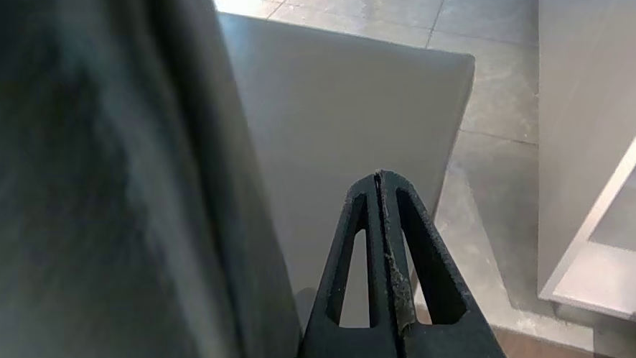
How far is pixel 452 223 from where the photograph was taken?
1.056 metres

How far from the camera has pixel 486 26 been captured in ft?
6.073

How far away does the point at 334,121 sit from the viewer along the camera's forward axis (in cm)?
35.3

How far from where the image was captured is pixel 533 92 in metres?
1.483

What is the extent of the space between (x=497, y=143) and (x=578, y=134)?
1.643 ft

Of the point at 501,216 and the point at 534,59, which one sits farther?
the point at 534,59

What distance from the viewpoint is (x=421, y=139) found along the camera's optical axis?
1.107ft

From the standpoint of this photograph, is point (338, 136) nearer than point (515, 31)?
Yes

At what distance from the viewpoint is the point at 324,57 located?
42.1 centimetres

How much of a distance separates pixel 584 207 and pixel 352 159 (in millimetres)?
503

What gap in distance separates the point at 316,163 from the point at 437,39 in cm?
158.5

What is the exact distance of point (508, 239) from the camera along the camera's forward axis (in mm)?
1018

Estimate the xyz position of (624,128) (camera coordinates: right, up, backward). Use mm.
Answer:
(390, 65, -571)

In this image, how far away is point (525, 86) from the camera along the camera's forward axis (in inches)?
59.83

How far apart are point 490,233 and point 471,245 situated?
0.065m

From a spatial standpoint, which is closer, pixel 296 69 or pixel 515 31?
pixel 296 69

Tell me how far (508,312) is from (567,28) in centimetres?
73.0

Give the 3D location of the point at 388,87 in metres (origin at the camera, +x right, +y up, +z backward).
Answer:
(0.059, 0.075, -0.388)

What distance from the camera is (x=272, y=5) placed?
194.4 cm

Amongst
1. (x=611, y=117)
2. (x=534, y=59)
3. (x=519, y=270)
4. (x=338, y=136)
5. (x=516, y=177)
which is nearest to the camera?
(x=338, y=136)

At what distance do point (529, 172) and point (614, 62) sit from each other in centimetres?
53.7

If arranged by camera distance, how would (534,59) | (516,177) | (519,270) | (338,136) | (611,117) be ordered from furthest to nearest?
(534,59), (516,177), (519,270), (611,117), (338,136)

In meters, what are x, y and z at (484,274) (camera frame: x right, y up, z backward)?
(0.350, -0.200, -0.945)
